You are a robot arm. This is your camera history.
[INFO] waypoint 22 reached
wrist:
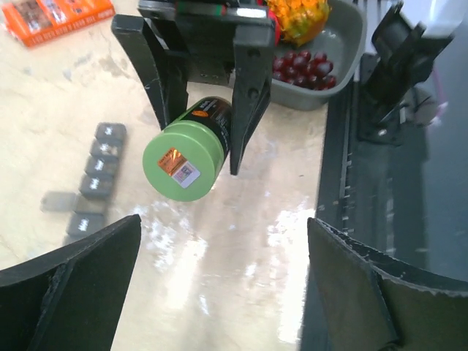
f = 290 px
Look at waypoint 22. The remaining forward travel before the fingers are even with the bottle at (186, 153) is 0.049 m.
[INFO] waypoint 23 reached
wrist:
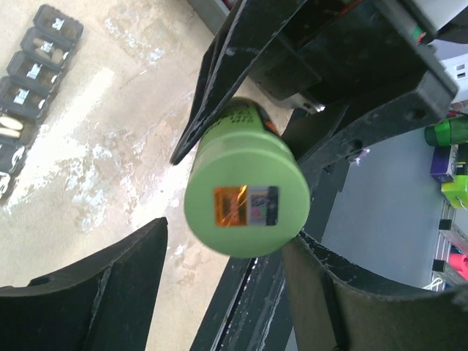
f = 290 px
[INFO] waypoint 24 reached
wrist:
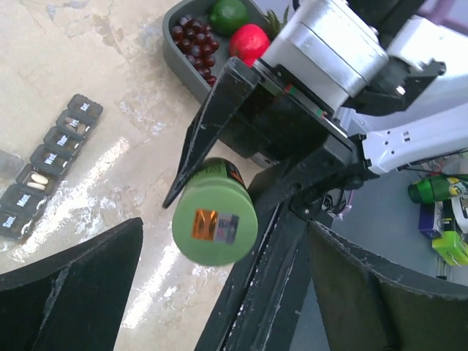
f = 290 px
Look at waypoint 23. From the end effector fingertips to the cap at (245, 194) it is 0.045 m.
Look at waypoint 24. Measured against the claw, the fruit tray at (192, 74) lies left.
